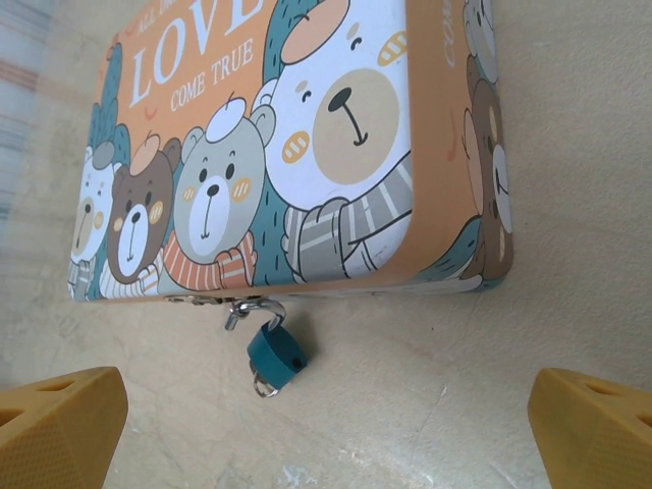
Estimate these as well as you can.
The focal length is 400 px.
Figure out the depth difference between the padlock near x=275, y=352 and the closer box near x=306, y=153
Roughly 7.1 centimeters

Find the depth of point x=577, y=67.
Roughly 12.3 centimeters

Give me the depth of point x=600, y=246.
Roughly 11.3 centimeters

Which is nearer to us in this shot, point x=551, y=422 or point x=23, y=324?
Point x=551, y=422

i need the depth for point x=568, y=207
Roughly 11.9 centimeters

